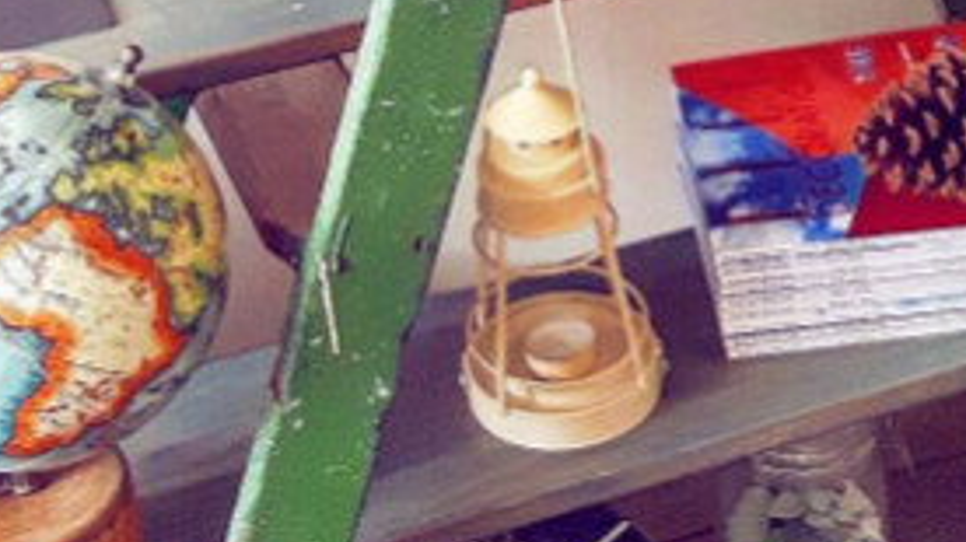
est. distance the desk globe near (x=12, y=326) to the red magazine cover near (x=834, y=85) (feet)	1.6
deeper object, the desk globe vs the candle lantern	candle lantern
